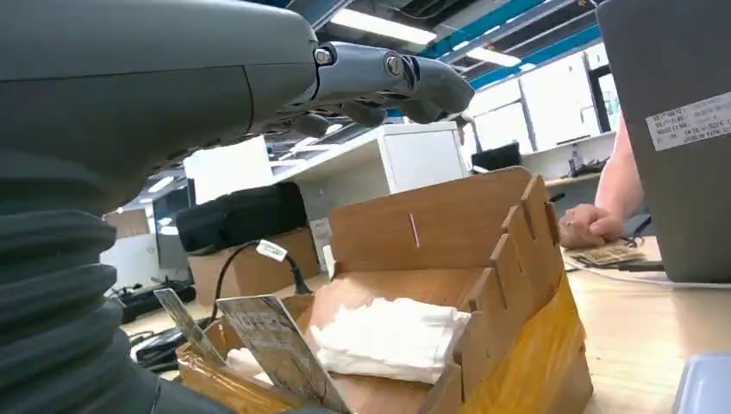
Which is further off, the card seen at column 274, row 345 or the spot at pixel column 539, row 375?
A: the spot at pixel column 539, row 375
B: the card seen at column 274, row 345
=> A
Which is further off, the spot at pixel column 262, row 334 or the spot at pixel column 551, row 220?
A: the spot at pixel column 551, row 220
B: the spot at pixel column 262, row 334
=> A
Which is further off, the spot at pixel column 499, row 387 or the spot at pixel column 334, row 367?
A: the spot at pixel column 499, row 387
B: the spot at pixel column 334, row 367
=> B
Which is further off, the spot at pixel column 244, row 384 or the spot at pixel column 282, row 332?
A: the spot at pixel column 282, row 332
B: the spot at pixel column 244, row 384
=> B
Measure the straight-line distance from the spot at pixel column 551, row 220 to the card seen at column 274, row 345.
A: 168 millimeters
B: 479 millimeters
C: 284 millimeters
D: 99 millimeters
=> A
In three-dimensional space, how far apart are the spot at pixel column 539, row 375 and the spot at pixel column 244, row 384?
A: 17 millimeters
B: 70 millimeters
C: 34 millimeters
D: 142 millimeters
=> D
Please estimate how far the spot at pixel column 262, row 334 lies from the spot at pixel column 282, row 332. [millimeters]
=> 16 millimeters
